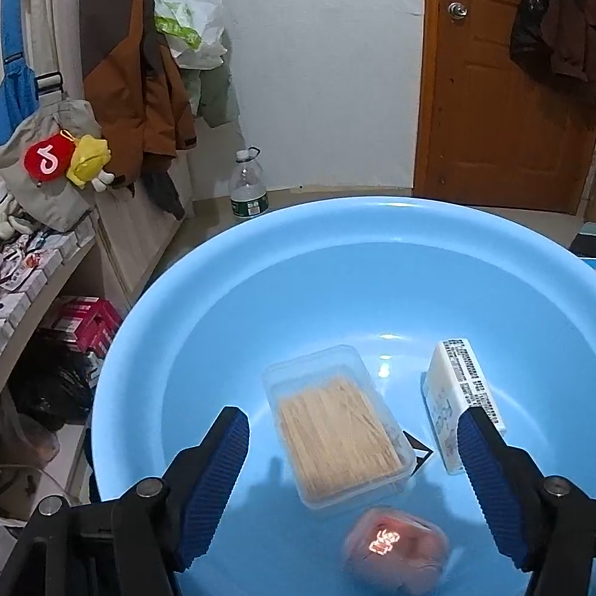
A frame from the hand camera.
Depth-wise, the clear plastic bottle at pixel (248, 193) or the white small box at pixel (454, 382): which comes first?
white small box

